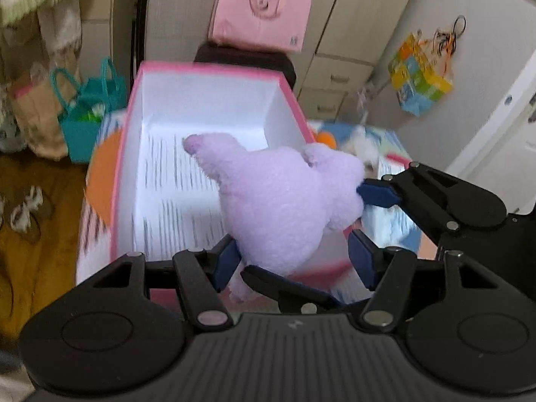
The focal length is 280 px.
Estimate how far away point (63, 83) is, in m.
0.727
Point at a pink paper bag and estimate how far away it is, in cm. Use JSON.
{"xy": [261, 12], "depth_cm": 82.7}
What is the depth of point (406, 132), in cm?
112.3
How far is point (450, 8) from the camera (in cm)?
85.3
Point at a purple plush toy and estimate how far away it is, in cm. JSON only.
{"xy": [282, 197], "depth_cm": 13.3}
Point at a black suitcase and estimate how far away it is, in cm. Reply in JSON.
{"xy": [209, 53], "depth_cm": 85.9}
